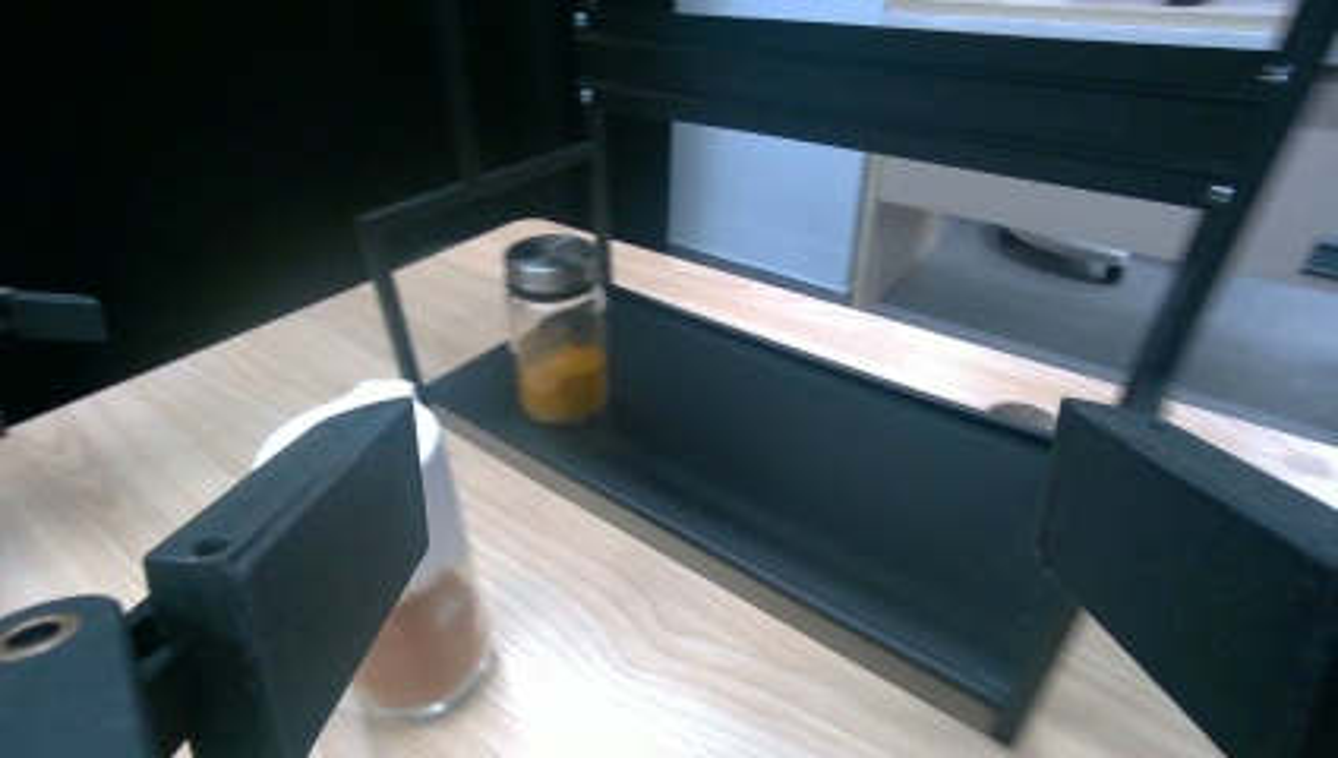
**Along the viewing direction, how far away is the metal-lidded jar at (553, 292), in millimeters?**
Estimated at 390 mm.

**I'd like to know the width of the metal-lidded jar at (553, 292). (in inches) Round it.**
I'd say 2 in.

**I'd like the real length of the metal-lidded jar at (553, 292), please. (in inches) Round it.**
That's around 5 in.

